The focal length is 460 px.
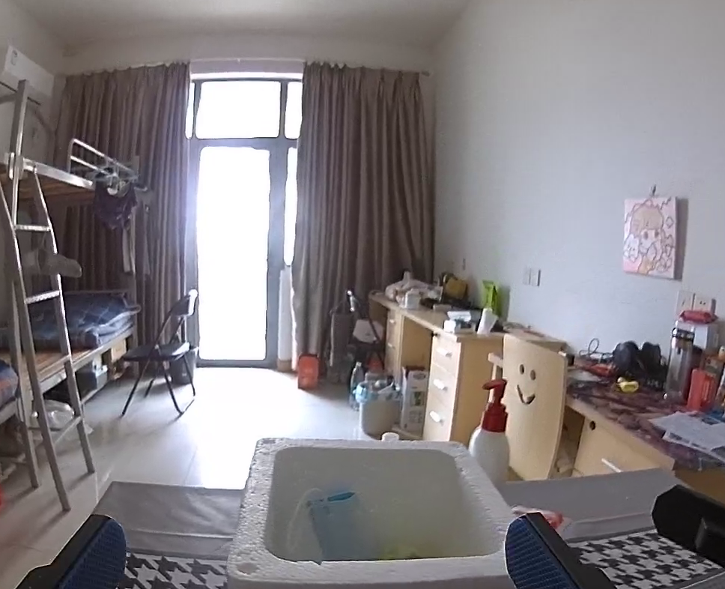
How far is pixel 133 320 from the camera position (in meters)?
3.35

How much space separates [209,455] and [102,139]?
2.88 meters

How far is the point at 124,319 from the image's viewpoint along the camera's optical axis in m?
3.12

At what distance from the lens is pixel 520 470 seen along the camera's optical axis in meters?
1.31

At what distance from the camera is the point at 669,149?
1384 mm

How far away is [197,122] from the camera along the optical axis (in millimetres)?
3709

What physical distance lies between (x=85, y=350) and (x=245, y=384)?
1286mm

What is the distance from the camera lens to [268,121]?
12.584 ft

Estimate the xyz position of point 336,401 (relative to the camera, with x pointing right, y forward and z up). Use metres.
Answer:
(-0.178, 3.178, -0.746)

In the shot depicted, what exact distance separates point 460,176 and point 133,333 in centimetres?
285.4

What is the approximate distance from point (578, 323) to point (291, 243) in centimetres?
253.6

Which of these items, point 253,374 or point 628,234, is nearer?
point 628,234

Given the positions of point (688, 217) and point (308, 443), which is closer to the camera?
point (308, 443)

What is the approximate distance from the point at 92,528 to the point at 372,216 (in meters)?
3.88

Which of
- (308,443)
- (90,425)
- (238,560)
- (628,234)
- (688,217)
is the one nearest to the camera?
(238,560)

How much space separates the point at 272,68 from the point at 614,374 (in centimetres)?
356.7

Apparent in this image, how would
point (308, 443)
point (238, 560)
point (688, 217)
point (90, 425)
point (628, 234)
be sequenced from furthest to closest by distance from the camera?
1. point (90, 425)
2. point (628, 234)
3. point (688, 217)
4. point (308, 443)
5. point (238, 560)

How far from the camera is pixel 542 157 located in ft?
7.47

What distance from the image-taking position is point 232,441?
239.7 cm

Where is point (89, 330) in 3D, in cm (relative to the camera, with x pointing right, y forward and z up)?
(-176.2, 262.8, -17.0)

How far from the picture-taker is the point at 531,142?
2377 mm

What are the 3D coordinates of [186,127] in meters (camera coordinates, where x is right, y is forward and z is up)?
(-1.417, 3.537, 1.464)

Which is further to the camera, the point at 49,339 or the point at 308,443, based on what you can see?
the point at 49,339
